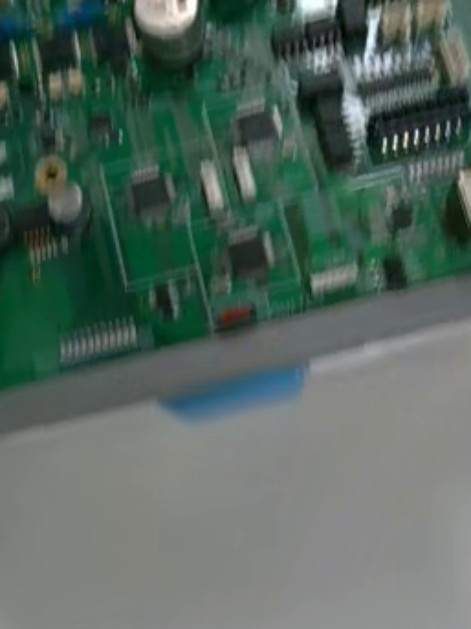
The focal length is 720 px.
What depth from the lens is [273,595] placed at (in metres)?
0.309

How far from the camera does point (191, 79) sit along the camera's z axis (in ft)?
0.698

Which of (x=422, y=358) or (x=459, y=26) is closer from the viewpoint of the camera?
(x=459, y=26)

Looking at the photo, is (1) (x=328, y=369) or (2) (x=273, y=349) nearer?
(2) (x=273, y=349)

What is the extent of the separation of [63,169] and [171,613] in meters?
0.203

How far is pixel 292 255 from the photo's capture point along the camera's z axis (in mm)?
198

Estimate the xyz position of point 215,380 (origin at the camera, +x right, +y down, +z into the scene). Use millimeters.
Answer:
(-5, 18, 195)

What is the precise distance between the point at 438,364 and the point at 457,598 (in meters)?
0.105

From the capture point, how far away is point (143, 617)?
12.28 inches

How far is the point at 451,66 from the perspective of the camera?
204mm

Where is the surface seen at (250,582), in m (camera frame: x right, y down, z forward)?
(0.007, 0.120, 0.312)

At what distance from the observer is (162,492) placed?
32.6 cm

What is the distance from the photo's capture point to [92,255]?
203mm

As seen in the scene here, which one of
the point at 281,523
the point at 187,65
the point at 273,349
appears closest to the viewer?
the point at 273,349

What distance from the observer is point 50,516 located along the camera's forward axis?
327 millimetres

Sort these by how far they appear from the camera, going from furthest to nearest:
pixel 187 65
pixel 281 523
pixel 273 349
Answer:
pixel 281 523
pixel 187 65
pixel 273 349

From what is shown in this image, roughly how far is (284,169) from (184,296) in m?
0.045

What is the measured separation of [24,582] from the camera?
0.320 m

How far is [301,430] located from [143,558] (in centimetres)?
9.3

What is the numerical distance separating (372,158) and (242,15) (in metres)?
0.057

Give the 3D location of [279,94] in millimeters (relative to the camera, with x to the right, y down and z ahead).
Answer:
(12, -61, 209)

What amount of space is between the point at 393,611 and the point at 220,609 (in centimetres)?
7.6

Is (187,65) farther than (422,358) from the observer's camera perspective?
No
